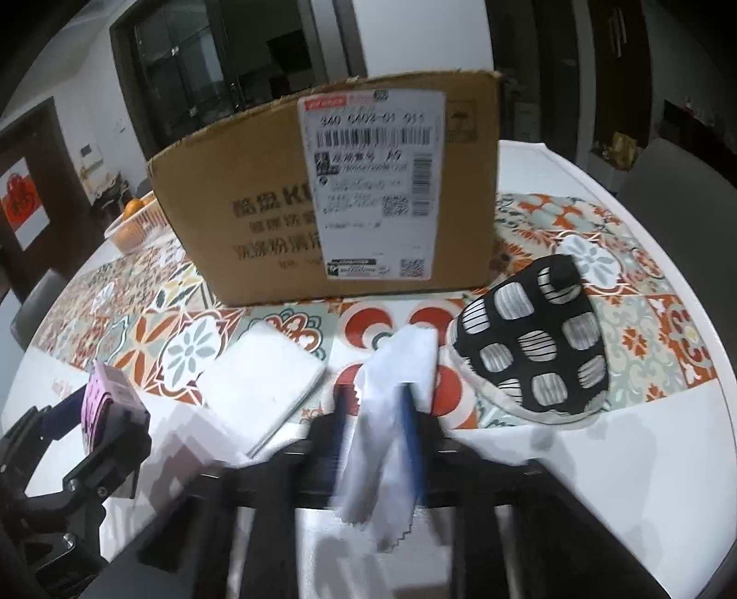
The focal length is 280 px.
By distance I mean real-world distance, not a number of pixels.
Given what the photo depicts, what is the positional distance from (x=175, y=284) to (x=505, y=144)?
2.078ft

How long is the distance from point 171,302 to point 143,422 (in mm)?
234

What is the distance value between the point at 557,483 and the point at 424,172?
0.150 meters

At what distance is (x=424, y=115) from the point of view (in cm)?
11.3

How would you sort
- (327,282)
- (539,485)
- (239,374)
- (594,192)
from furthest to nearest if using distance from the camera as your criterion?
(594,192), (327,282), (239,374), (539,485)

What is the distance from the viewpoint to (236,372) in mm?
182

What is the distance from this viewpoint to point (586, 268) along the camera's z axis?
0.653 ft

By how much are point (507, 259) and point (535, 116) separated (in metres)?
3.487

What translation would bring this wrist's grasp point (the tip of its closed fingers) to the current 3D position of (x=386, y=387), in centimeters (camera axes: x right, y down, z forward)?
(0.6, 0.1, 2.0)

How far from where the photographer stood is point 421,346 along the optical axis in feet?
0.541

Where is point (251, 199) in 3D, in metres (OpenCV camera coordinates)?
(-0.075, -0.072, 0.153)

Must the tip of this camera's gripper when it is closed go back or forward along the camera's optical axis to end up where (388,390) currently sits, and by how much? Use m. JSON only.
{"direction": "forward", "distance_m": 0.019}

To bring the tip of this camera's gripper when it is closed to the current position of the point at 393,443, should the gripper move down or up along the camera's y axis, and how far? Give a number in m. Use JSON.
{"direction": "down", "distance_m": 0.025}

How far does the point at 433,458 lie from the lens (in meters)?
0.079

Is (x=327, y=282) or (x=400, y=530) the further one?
(x=327, y=282)

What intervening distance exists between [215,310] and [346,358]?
14.8 cm

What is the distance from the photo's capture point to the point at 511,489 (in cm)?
6.2

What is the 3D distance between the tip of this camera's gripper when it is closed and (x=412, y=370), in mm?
34

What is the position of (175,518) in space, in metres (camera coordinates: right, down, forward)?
(-0.051, 0.052, 0.046)

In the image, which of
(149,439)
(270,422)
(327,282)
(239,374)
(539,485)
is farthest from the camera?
(327,282)

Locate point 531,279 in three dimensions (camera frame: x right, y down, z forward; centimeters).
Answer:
(6.6, -1.6, 10.4)

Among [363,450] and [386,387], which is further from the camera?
[386,387]

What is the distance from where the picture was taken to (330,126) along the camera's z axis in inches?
4.71

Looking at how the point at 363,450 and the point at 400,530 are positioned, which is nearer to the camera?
the point at 400,530

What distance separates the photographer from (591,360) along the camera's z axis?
100 millimetres

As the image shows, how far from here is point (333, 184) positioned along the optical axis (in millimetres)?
146

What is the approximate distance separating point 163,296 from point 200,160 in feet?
0.749
